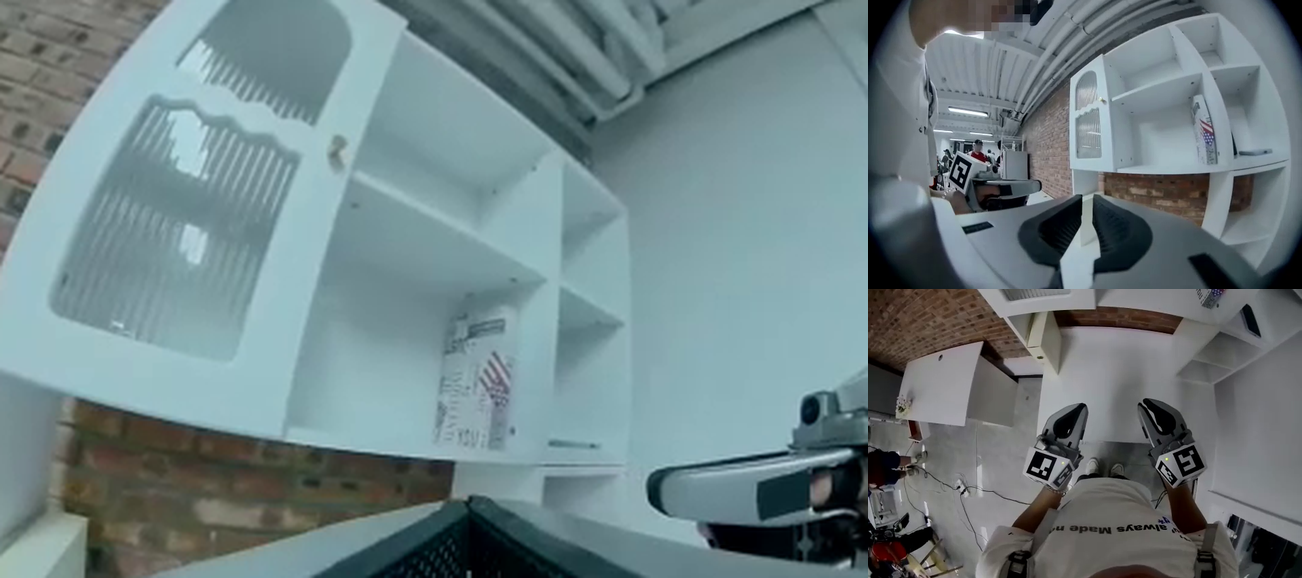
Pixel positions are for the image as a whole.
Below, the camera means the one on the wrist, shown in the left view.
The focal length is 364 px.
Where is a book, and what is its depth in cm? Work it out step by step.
Pixel: (479, 382)
Edges: (470, 449), (481, 308)
Apparent size = sqrt((481 - 470)^2 + (449 - 308)^2) = 141 px
Actual size: about 25.7 cm
Depth = focal length * actual size / apparent size = 364 * 25.7 / 141 = 66.3 cm
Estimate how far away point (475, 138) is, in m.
0.73
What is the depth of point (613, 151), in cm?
136.5
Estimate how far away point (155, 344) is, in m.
0.27
